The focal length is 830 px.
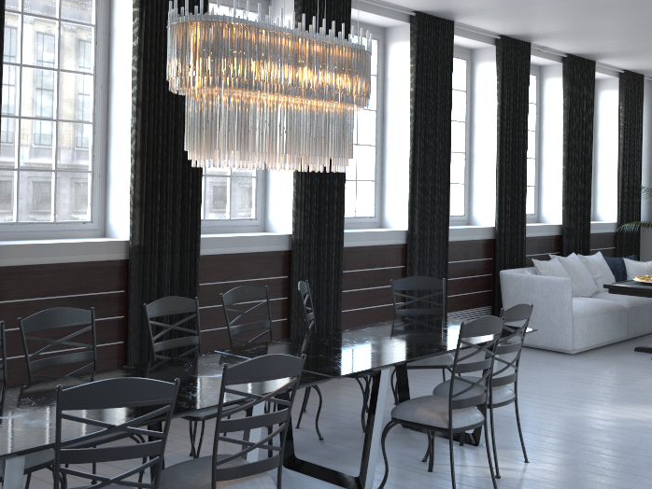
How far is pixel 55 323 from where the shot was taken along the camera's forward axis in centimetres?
430

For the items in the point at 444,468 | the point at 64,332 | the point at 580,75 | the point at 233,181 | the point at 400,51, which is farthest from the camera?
the point at 580,75

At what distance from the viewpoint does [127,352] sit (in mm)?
5774

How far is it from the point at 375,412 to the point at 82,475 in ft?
6.15

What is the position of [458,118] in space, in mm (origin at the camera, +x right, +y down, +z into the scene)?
(1466, -1403, 9073)

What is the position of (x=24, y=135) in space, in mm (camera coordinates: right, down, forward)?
(-2001, -725, 5498)

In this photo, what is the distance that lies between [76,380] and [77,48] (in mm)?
2792

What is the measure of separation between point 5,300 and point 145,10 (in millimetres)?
2127

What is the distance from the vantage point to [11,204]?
5473 mm

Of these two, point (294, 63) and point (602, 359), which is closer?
point (294, 63)

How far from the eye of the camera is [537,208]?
34.1 ft

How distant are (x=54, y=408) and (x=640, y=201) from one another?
32.9 ft

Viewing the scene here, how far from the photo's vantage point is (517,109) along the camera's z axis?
9160mm

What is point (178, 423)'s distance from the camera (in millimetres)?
5685

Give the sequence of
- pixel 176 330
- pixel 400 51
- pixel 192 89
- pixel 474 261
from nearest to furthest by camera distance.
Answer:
pixel 192 89, pixel 176 330, pixel 400 51, pixel 474 261

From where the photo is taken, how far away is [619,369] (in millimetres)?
7619

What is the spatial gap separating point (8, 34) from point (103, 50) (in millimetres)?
682

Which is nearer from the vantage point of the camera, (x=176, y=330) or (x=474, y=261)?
(x=176, y=330)

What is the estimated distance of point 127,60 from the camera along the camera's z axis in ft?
18.8

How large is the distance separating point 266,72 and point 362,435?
2.66 metres

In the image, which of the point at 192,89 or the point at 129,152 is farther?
the point at 129,152

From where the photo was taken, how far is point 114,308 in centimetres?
568

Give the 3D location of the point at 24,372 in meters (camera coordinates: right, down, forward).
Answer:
(-1.87, 0.79, 5.25)
